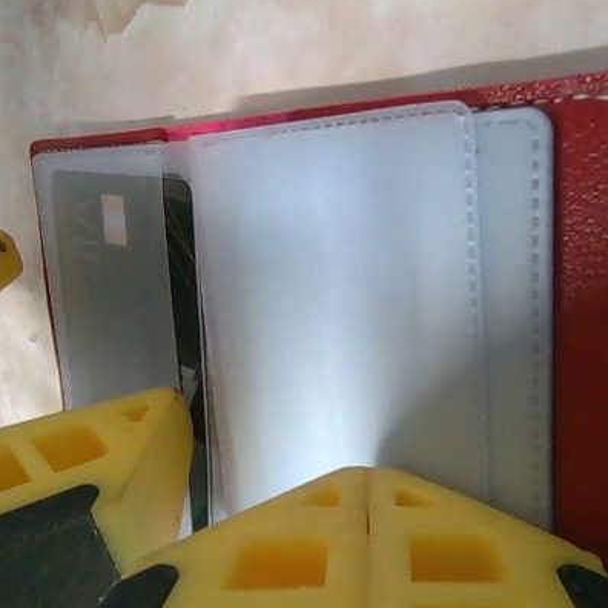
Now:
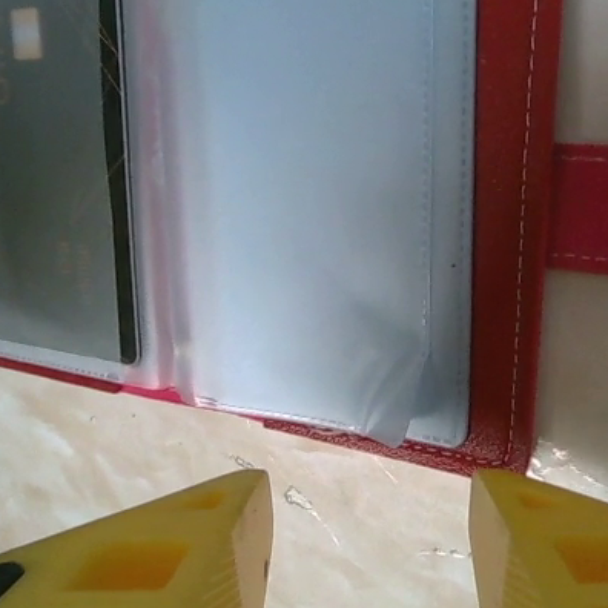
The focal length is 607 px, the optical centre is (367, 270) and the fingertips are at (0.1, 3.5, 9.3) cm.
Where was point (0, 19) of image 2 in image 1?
[93, 200]
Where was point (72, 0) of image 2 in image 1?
[149, 194]
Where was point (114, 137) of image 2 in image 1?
[188, 338]
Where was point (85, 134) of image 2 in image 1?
[156, 323]
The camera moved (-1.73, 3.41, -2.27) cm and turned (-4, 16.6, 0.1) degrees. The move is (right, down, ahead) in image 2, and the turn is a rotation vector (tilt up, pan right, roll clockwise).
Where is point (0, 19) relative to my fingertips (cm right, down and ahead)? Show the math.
In image 1: (93, 200)
Lens distortion: small
With the camera's turn undone = (93, 200) rotated by (4, -16.6, -0.1) degrees = (-164, 138)
Parallax in x = -164 − 0 = -164 px
Pixels from centre = -164 − 367 = -531 px
Depth = (focal length × move right − pixels from centre × move ahead) ÷ parallax = (607 × (-1.73) − (-531) × (-2.27)) ÷ (-164) = (-1050.11 − 1205.37) ÷ (-164) = -2255.48 ÷ (-164) = 13.8 cm
Right of the camera ≈ -8.5 cm
Down from the camera ≈ -5.8 cm
Offset = (right, down, depth) − fingertips = (-8.5, -5.8, 13.8) − (0.1, 3.5, 9.3) = (-8.6, -9.3, 4.5) cm
Is that point where the fingertips would close? no
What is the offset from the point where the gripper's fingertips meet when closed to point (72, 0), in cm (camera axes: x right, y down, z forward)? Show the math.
In image 1: (149, 194)
Lens distortion: small
With the camera's turn undone = (149, 194) rotated by (4, -16.6, -0.1) degrees = (-85, 134)
Parallax in x = -85 − 72 = -157 px
Pixels from centre = -85 − 367 = -452 px
Depth = (focal length × move right − pixels from centre × move ahead) ÷ parallax = (607 × (-1.73) − (-452) × (-2.27)) ÷ (-157) = (-1050.11 − 1026.04) ÷ (-157) = -2076.15 ÷ (-157) = 13.2 cm
Right of the camera ≈ -6.5 cm
Down from the camera ≈ -6.0 cm
Offset = (right, down, depth) − fingertips = (-6.5, -6.0, 13.2) − (0.1, 3.5, 9.3) = (-6.6, -9.5, 3.9) cm
Is that point where the fingertips would close? no
